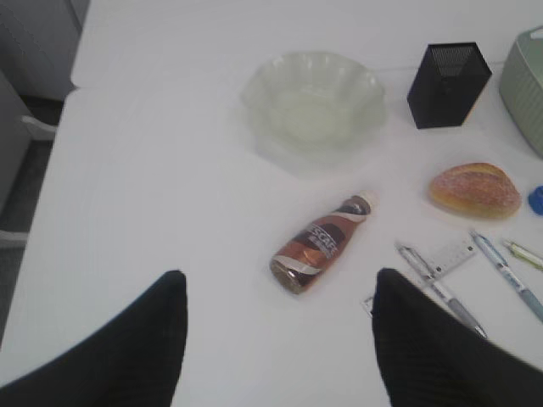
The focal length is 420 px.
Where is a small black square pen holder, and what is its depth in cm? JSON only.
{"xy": [436, 101], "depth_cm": 61.1}
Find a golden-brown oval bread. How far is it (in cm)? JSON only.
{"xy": [473, 190], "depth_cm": 53.1}
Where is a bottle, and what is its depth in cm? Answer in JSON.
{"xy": [311, 252], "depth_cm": 48.3}
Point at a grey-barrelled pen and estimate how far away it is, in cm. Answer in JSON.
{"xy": [408, 252], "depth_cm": 54.0}
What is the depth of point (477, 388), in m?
0.065
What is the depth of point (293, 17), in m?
0.811
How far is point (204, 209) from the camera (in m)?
0.581
